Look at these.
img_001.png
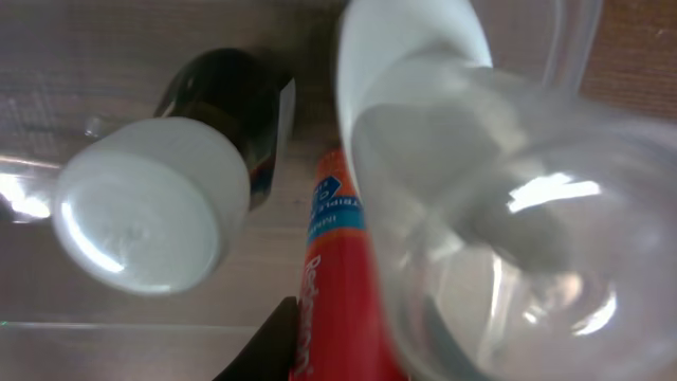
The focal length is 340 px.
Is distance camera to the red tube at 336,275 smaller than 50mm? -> No.
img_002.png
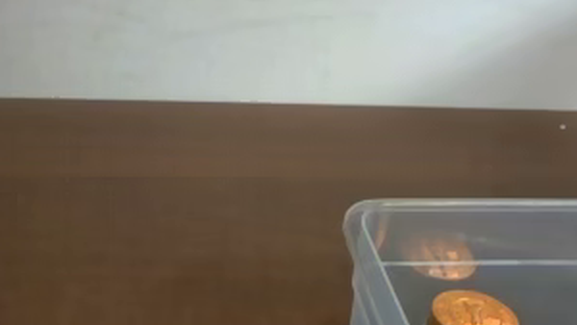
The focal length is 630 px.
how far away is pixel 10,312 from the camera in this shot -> About 334mm.
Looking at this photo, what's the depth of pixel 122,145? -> About 526mm.
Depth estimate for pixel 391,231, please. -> About 292mm.
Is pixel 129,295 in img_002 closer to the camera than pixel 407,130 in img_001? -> No.
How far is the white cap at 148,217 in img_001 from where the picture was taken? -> About 57mm.
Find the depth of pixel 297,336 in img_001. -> About 80mm.
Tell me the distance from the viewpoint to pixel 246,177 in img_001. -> About 72mm.
